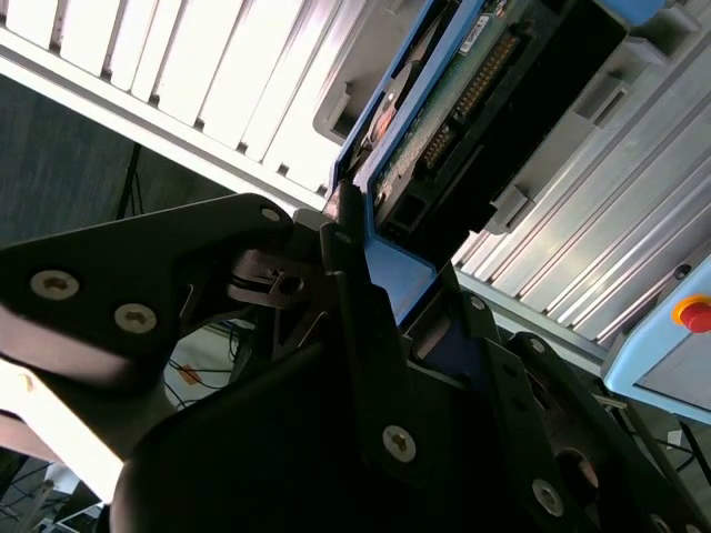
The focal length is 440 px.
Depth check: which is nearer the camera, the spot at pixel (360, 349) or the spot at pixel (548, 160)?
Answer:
spot at pixel (360, 349)
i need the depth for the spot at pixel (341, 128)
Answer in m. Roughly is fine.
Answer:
0.35
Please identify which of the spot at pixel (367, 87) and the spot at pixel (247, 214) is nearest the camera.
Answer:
spot at pixel (247, 214)
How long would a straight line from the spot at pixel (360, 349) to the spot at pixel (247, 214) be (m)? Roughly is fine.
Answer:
0.05
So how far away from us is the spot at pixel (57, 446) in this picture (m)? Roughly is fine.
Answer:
0.07
